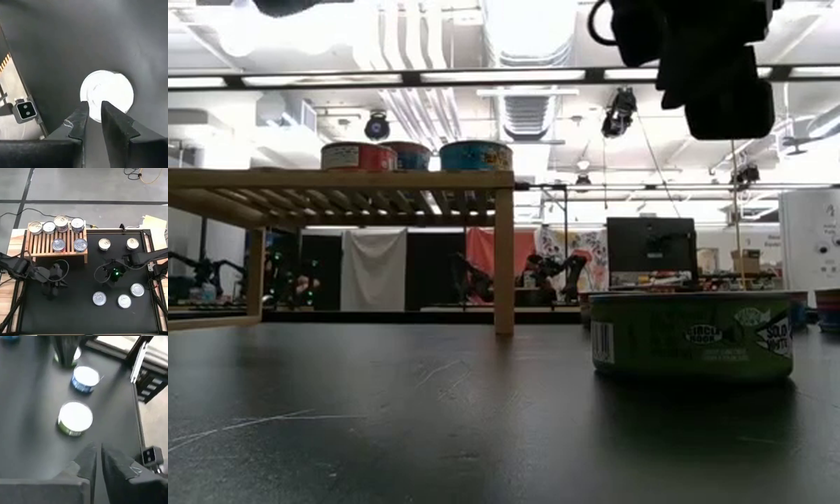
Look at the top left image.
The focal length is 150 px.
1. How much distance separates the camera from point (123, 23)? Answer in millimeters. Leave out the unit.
256
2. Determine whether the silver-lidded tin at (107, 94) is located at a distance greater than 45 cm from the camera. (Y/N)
N
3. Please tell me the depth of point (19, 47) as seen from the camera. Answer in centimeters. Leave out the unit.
43.4
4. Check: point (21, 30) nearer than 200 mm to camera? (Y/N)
N
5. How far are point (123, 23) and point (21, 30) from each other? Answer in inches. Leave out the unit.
11.6
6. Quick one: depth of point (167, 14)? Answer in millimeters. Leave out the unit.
218
